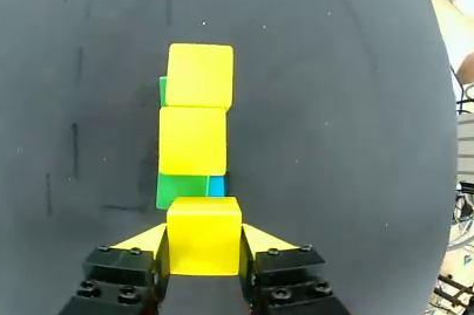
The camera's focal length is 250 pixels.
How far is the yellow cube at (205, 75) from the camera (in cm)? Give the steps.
Physical span ≈ 3.1 cm
Edge pixels: (166, 74), (232, 77)
Apparent span = √((232 - 166)² + (77 - 74)²) = 66 px
Depth = focal length · physical span / apparent span = 250 · 3.1 / 66 = 11.7 cm
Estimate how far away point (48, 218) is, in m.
0.191
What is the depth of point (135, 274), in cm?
6.5
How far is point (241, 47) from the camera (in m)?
0.204
